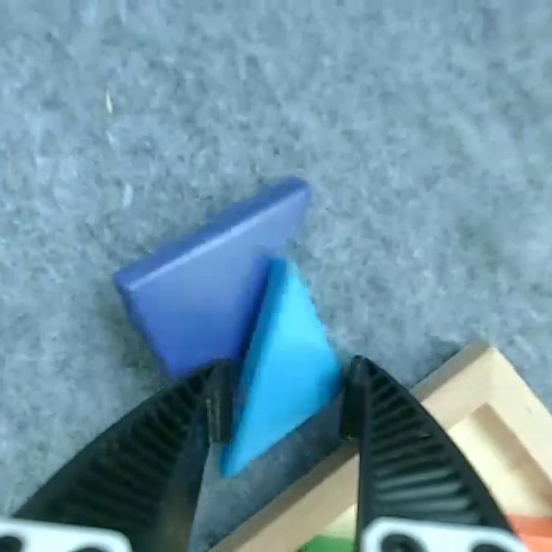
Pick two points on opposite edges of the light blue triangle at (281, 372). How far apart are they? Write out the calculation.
Actual size ≈ 2.4 cm
Edge pixels: (242, 363), (338, 387)
Size in the image = sqrt((338 - 242)^2 + (387 - 363)^2) = 99 px
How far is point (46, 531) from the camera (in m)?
0.073
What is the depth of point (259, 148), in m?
0.118
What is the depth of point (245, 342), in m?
0.119
